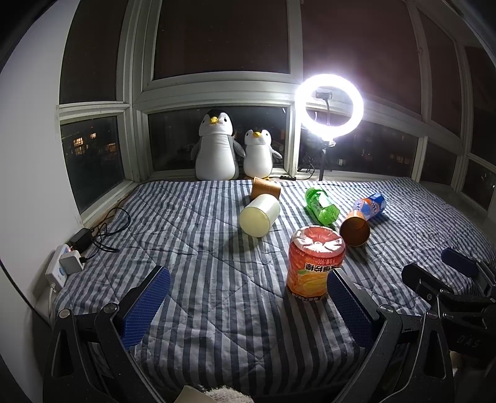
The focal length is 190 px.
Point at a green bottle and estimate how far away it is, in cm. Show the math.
Position in the image: (321, 206)
Endpoints: (312, 212), (330, 198)
Size in the image = √((330 - 312)² + (212 - 198)²) = 23 px
Real size ≈ 6.0 cm
Depth = focal length · real size / size in the image = 190 · 6.0 / 23 = 49.6 cm
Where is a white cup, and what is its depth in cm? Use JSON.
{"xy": [259, 214], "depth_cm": 40.1}
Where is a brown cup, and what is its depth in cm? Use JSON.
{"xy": [356, 228], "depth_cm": 39.4}
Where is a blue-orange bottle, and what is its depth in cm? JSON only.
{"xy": [370, 206], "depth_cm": 45.6}
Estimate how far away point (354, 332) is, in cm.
6.9
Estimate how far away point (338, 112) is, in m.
0.67
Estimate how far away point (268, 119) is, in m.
0.77
